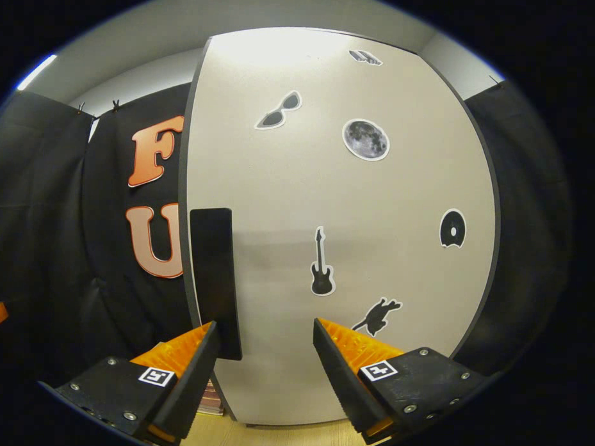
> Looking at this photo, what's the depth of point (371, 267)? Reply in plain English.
The distance from the camera to point (371, 267) is 16.6 cm.
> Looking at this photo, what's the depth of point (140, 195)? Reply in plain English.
The distance from the camera to point (140, 195) is 51.5 cm.
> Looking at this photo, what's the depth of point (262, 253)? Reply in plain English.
The distance from the camera to point (262, 253) is 15.9 cm.
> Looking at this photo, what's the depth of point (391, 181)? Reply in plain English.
The distance from the camera to point (391, 181) is 16.9 cm.
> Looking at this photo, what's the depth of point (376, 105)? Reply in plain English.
The distance from the camera to point (376, 105) is 16.8 cm.
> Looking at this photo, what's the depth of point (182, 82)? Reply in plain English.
The distance from the camera to point (182, 82) is 54.6 cm.
